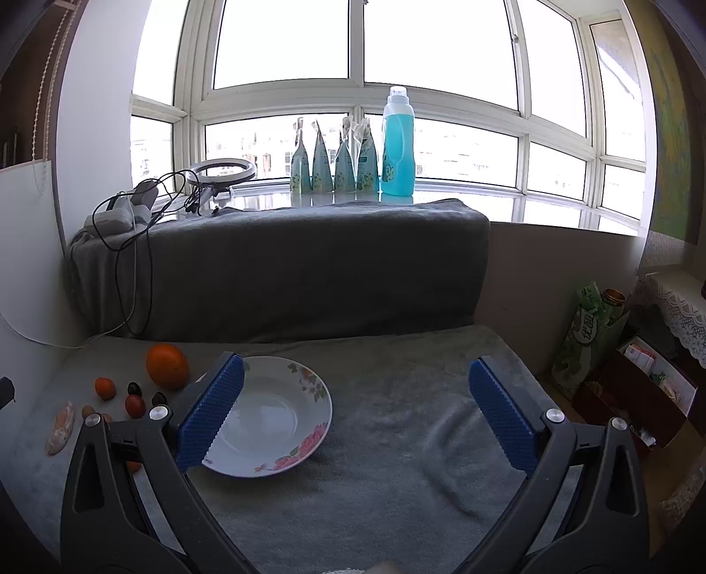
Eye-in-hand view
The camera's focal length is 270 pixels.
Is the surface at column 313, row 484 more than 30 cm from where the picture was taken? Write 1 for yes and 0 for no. 0
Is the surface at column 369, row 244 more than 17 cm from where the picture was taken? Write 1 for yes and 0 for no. 1
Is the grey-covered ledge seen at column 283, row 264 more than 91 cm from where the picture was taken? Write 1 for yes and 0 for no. 0
